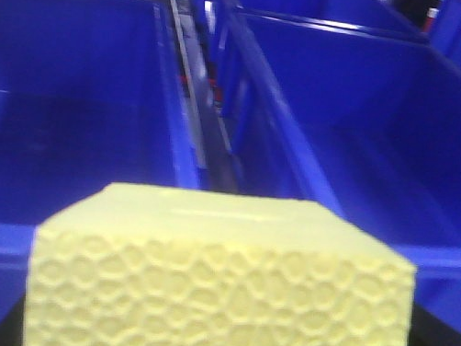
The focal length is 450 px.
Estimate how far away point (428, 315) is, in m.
0.091
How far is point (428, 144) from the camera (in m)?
0.717
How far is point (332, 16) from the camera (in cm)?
110.3
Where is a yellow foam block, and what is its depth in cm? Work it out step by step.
Position in the image: (216, 313)
Endpoints: (26, 299), (412, 299)
Size in pixels = 412 - 26 = 386 px
Real size: about 6.1 cm
Depth = focal length * real size / size in pixels = 450 * 6.1 / 386 = 7.1 cm
